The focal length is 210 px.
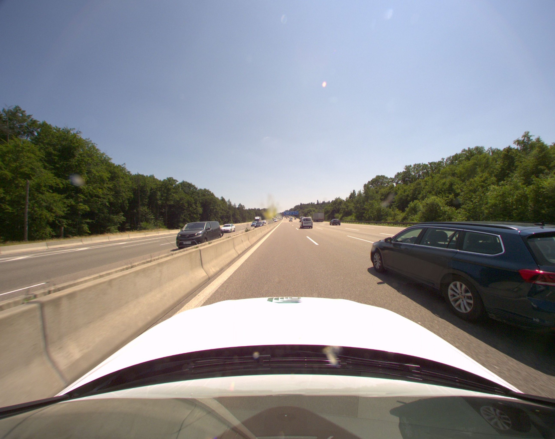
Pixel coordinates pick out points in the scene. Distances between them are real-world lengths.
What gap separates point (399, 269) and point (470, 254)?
6.13 ft

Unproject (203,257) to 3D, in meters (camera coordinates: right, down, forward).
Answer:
(-2.08, 1.04, 5.55)

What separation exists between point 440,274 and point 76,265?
49.1 feet

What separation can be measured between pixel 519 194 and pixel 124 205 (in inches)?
3470

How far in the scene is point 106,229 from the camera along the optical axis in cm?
6027

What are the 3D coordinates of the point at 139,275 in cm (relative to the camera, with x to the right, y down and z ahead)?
(-216, 86, 315)

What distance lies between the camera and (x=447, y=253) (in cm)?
341

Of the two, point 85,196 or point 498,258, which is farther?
point 85,196

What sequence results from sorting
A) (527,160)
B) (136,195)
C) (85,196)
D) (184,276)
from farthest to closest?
(136,195), (85,196), (527,160), (184,276)

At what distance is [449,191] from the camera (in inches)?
1750

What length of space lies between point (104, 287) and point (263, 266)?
4524 mm

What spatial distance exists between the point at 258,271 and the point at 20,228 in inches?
2212

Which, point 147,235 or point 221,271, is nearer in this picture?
point 221,271

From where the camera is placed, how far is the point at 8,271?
9.86 m

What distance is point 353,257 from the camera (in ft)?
26.6

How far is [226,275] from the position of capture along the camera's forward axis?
5762 millimetres

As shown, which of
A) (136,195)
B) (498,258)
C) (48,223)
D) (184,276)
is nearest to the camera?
(498,258)

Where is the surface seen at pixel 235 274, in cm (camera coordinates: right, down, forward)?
(-128, 155, 581)

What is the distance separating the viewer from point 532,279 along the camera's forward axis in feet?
7.28

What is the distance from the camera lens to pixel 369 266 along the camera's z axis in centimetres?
655

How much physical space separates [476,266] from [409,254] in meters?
1.59

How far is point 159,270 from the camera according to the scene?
366 cm

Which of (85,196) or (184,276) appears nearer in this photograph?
(184,276)
